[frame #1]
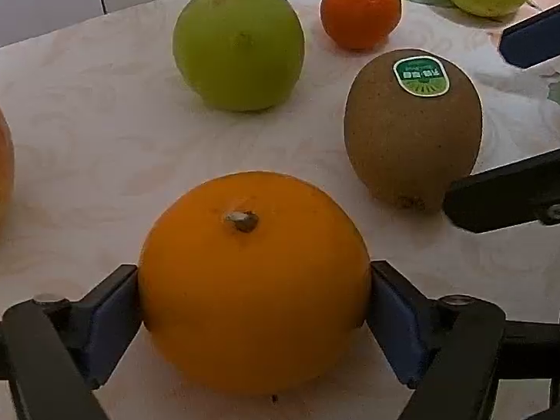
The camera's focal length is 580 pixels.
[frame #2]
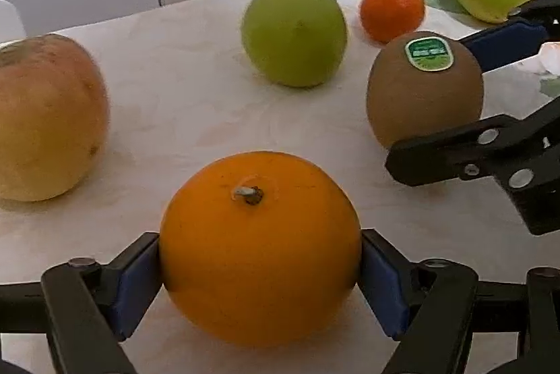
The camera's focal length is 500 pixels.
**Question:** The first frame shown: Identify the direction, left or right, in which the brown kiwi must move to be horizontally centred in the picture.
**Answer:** Left.

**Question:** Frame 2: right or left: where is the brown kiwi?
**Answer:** Right.

